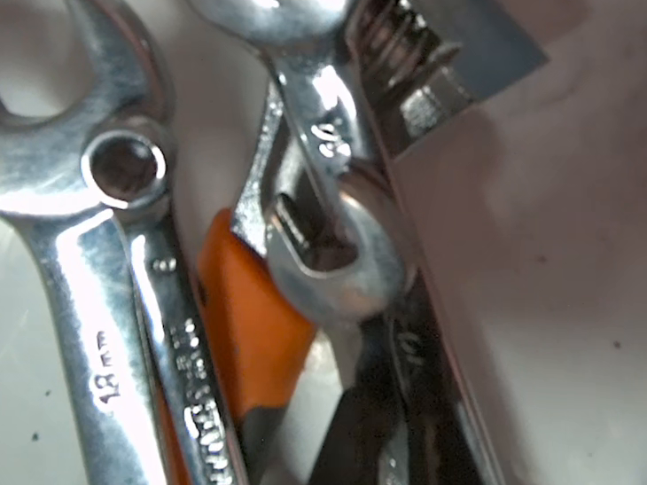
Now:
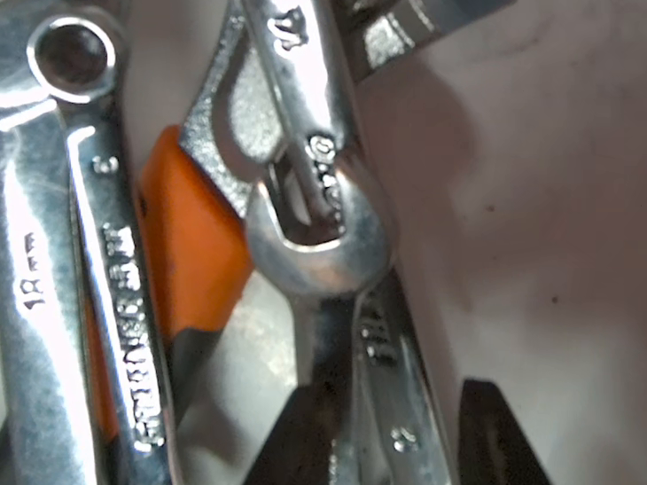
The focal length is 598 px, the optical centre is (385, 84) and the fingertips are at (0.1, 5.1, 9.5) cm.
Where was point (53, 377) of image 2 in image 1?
[134, 466]
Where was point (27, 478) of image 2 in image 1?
out of view
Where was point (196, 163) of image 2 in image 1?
[249, 247]
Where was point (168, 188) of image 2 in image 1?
[225, 274]
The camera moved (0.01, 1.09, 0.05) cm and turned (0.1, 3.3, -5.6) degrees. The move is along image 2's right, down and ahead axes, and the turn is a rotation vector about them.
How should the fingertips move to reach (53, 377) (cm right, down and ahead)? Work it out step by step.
Same point in image 1: (134, 466)
Lens distortion: small
Without the rotation = (134, 466) rotated by (-0.1, -3.3, 5.6) degrees = (54, 450)
Parallax in y = 450 − 377 = 73 px
Pixels from centre = 450 − 84 = 366 px
Depth = (focal length × move down − pixels from centre × move ahead) ÷ parallax = (598 × 1.09 − 366 × 0.05) ÷ 73 = (651.82 − 18.3) ÷ 73 = 633.52 ÷ 73 = 8.7 cm
Right of the camera ≈ -4.8 cm
Down from the camera ≈ 4.0 cm
Offset = (right, down, depth) − fingertips = (-4.8, 4.0, 8.7) − (0.1, 5.1, 9.5) = (-4.9, -1.1, -0.8) cm
Between the fingers? maybe
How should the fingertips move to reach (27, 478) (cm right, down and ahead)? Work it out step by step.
Same point in image 1: out of view, so can't triangulate
Estimated depth ≈ 9.8 cm
Right of the camera ≈ -5.9 cm
Down from the camera ≈ 6.0 cm
Offset = (right, down, depth) − fingertips = (-5.9, 6.0, 9.8) − (0.1, 5.1, 9.5) = (-6.0, 0.9, 0.3) cm
Between the fingers? no
